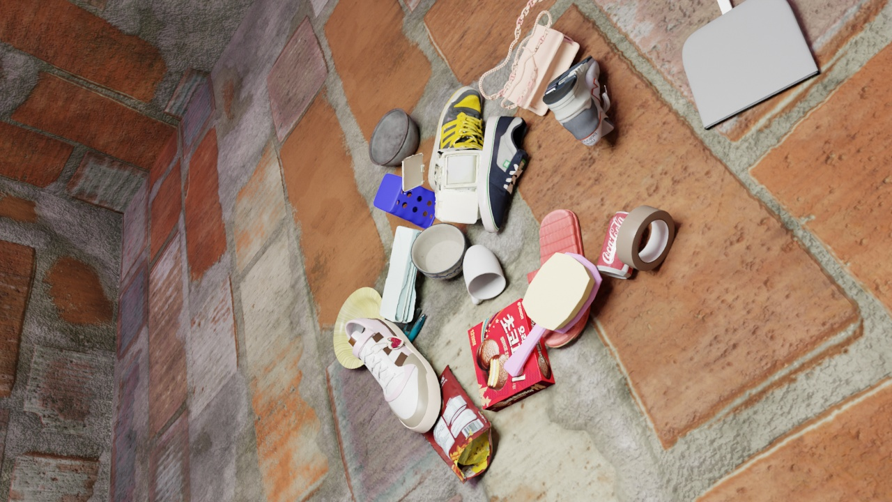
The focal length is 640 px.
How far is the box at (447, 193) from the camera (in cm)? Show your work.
Edge pixels: (402, 186), (477, 186)
Actual span parallel to the image plane ≈ 14.4 cm
Span in pixels = 477 - 402 = 75 px
Depth = focal length · actual span / span in pixels = 640 · 14.4 / 75 = 122.9 cm
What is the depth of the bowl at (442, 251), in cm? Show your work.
Edge pixels: (439, 223), (439, 279)
Actual span parallel to the image plane ≈ 11.2 cm
Span in pixels = 279 - 223 = 56 px
Depth = focal length · actual span / span in pixels = 640 · 11.2 / 56 = 128.0 cm
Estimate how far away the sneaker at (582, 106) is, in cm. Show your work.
Edge pixels: (564, 72), (609, 132)
Actual span parallel to the image plane ≈ 13.1 cm
Span in pixels = √((609 - 564)² + (132 - 72)²) = 75 px
Depth = focal length · actual span / span in pixels = 640 · 13.1 / 75 = 111.8 cm
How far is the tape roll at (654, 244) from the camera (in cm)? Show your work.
Edge pixels: (645, 205), (645, 271)
Actual span parallel to the image plane ≈ 9.6 cm
Span in pixels = 271 - 205 = 66 px
Depth = focal length · actual span / span in pixels = 640 · 9.6 / 66 = 93.1 cm
